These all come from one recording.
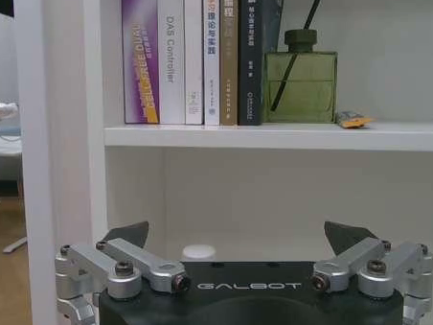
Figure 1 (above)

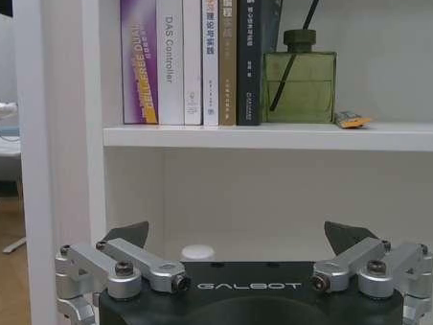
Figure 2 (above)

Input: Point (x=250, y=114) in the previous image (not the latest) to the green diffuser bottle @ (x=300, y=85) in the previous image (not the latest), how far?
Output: 90 mm
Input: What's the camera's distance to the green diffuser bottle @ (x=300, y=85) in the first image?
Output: 465 mm
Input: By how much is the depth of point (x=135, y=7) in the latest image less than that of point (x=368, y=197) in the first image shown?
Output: 187 mm
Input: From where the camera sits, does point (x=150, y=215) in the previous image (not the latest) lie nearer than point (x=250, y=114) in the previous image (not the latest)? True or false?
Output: False
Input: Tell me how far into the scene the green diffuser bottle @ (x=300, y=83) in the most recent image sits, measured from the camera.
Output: 463 mm
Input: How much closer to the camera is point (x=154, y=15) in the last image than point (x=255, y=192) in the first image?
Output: 209 mm
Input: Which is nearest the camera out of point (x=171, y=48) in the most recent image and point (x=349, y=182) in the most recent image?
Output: Point (x=171, y=48) in the most recent image
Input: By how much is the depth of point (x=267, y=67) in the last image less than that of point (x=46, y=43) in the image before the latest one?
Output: 156 mm
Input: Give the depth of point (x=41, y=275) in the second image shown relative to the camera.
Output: 694 mm
